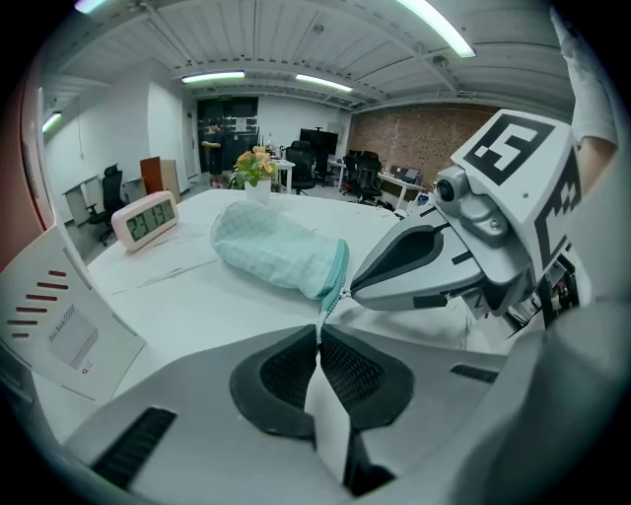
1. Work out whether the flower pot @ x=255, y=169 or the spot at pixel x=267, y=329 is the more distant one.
Between the flower pot @ x=255, y=169 and the spot at pixel x=267, y=329, the greater distance from the camera belongs to the flower pot @ x=255, y=169.
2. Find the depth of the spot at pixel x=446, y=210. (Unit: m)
Looking through the camera, the spot at pixel x=446, y=210 is about 0.097 meters away.
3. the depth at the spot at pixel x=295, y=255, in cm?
In this image, the depth of the spot at pixel x=295, y=255 is roughly 17.4 centimeters.
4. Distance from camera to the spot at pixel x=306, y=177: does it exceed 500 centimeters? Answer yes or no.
no
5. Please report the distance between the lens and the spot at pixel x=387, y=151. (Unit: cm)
The distance between the lens and the spot at pixel x=387, y=151 is 282.0 centimeters.
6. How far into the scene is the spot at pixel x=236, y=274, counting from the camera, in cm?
The depth of the spot at pixel x=236, y=274 is 17.5 centimeters.
